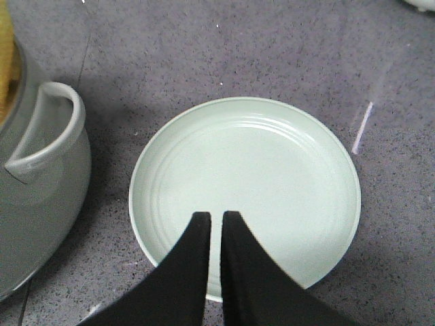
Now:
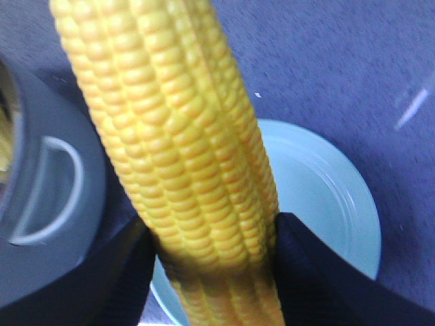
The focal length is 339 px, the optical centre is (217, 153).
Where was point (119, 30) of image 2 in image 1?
out of view
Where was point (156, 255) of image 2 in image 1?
on the gripper
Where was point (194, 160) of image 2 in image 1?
out of view
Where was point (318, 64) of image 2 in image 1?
[278, 61]
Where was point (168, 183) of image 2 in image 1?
out of view
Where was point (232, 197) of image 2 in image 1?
out of view
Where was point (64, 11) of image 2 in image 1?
out of view
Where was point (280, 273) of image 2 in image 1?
on the gripper
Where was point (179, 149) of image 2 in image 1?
out of view
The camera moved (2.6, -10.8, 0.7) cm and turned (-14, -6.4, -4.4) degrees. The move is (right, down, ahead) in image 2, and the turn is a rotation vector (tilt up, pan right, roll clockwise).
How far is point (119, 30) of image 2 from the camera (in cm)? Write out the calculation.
Same point in image 1: out of view, so can't triangulate
Depth ≈ 8.0 cm
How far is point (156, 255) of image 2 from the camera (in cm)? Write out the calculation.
Same point in image 1: it moves with the camera, so can't triangulate
Depth ≈ 8.7 cm
